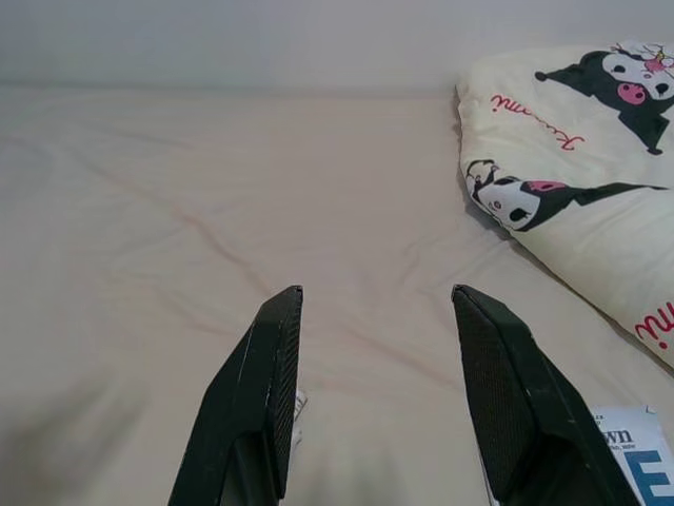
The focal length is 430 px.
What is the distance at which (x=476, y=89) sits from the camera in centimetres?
72.3

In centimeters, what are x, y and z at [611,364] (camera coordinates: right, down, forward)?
(28.4, 12.0, 43.6)

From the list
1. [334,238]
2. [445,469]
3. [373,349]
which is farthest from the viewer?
[334,238]

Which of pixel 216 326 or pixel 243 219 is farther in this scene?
pixel 243 219

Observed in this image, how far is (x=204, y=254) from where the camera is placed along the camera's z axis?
23.03 inches

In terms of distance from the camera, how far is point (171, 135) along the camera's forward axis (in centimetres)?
82.6

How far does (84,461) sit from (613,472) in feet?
1.538

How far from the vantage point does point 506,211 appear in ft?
1.763

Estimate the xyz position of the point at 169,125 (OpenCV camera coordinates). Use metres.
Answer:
(-0.334, -0.243, 0.846)

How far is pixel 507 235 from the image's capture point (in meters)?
0.578

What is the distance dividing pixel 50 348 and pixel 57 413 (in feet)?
0.295

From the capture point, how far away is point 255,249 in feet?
1.925

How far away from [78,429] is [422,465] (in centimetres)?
33.6

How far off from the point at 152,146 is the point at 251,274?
41.8 centimetres

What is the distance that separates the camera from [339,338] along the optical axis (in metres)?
0.479

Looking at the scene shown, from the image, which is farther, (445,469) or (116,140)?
(116,140)

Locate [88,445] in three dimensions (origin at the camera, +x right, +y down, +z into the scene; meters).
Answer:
(-0.239, 0.190, 0.409)

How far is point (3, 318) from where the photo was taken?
1.708 feet

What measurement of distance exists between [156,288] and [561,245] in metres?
0.499

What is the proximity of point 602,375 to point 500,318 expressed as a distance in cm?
43.1

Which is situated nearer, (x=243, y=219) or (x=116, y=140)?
(x=243, y=219)

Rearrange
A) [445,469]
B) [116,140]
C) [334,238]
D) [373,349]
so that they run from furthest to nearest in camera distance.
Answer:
[116,140] > [334,238] > [373,349] > [445,469]

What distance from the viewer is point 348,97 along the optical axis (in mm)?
895
